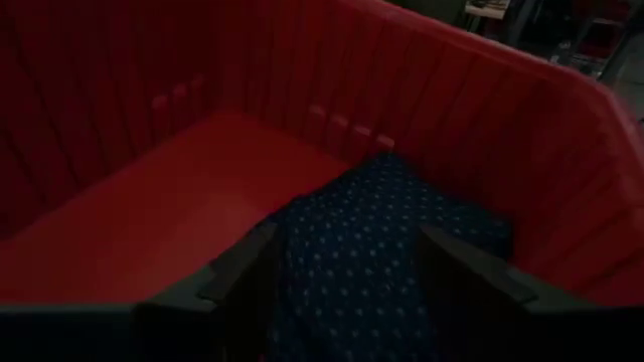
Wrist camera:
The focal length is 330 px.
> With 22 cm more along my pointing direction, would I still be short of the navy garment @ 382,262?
No
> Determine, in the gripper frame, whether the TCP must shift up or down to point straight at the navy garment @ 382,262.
Down
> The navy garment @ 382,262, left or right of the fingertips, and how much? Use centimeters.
Right 3.6 cm
